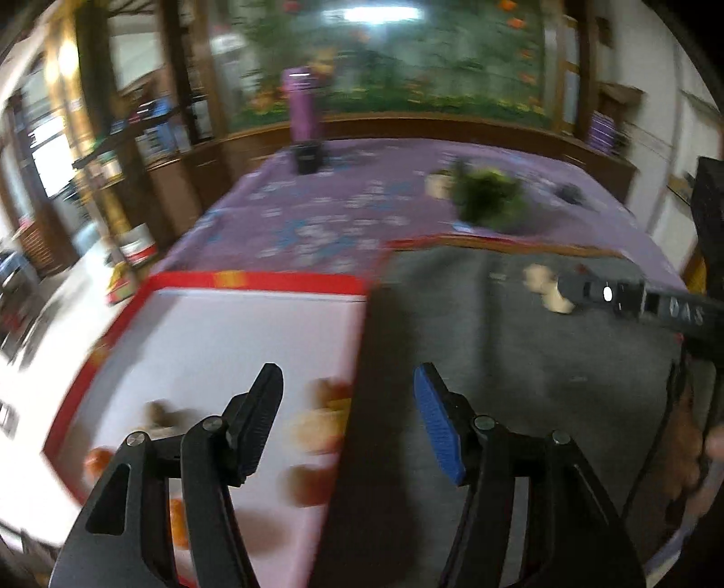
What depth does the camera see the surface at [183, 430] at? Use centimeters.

16.2cm

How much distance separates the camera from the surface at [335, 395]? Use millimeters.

165mm

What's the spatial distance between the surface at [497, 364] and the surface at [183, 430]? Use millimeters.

241mm

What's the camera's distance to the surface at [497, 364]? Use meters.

0.186m

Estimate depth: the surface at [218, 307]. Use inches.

10.2in

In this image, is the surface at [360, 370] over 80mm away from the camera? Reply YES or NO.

YES

